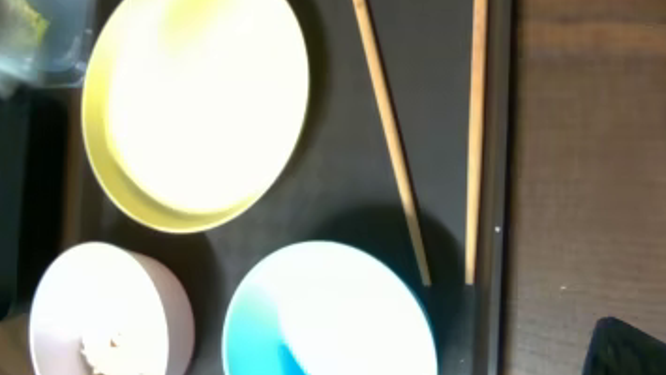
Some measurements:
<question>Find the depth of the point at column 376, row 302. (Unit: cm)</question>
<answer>about 34.9 cm</answer>
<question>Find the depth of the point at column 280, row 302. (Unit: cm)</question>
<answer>about 36.1 cm</answer>
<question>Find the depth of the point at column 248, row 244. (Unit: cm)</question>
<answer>about 39.1 cm</answer>
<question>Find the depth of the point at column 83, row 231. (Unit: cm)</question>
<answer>about 44.8 cm</answer>
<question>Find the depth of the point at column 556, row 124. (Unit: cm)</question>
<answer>about 32.8 cm</answer>
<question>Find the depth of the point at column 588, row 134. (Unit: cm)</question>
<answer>about 32.1 cm</answer>
